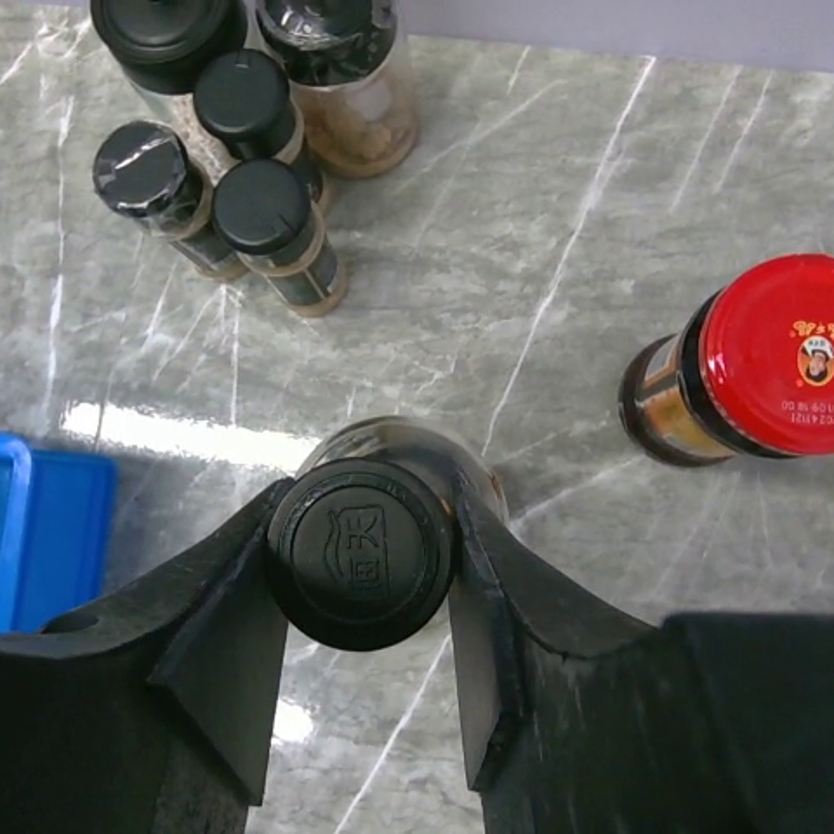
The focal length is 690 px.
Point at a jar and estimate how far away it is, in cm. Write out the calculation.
Pixel: (794, 364)
Endpoints: (757, 266), (775, 458)
Size in the image = sqrt((775 - 757)^2 + (458 - 266)^2) = 193 px
Real size ≈ 6.4 cm
Distance from the camera = focal length * real size / size in the image = 690 * 6.4 / 193 = 22.9 cm
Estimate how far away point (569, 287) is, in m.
0.364
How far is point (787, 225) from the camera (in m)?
0.357
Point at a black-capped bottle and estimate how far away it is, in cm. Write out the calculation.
Pixel: (146, 178)
Endpoints: (142, 228), (208, 180)
Size in the image = sqrt((208 - 142)^2 + (228 - 180)^2) = 82 px
Real size ≈ 3.5 cm
Distance from the camera = focal length * real size / size in the image = 690 * 3.5 / 82 = 29.5 cm
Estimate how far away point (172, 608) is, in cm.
8.0
